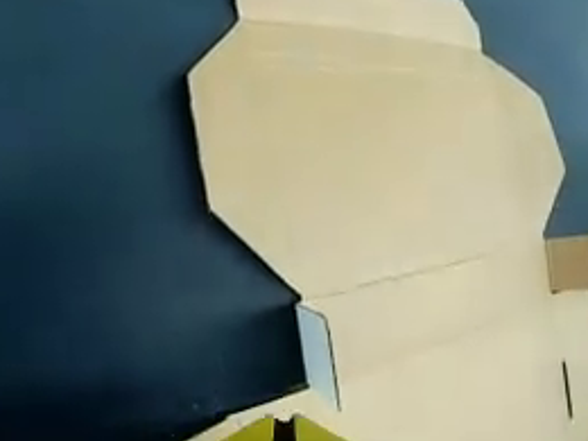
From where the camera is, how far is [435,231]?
24.5 cm

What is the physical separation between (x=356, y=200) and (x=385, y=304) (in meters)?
0.051

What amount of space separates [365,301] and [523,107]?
0.197 metres

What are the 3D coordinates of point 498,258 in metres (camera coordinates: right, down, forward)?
(0.121, 0.022, 0.264)

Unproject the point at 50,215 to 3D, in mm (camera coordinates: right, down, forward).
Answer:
(-92, -3, 165)

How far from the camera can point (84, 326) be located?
0.161 meters

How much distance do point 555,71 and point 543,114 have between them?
0.097m

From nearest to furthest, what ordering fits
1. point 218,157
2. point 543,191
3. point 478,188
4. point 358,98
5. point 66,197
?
point 66,197 < point 218,157 < point 358,98 < point 478,188 < point 543,191

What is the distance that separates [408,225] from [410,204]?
0.038ft

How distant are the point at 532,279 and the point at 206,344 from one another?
0.210 meters

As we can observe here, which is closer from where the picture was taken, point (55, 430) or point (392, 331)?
point (55, 430)

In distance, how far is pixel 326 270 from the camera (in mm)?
209

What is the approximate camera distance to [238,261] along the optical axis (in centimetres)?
19.5

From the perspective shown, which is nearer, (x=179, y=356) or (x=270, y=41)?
(x=179, y=356)

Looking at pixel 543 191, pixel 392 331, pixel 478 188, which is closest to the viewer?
pixel 392 331

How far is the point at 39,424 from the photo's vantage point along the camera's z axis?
0.473ft

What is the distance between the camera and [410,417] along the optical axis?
8.42 inches

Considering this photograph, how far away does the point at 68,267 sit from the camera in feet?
0.537

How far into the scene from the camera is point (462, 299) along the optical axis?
0.802 ft

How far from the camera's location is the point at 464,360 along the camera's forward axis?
0.777 ft

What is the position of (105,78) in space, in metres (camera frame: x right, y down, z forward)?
(-0.080, -0.062, 0.187)

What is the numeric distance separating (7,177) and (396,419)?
0.201 m

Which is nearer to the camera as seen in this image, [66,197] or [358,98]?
[66,197]
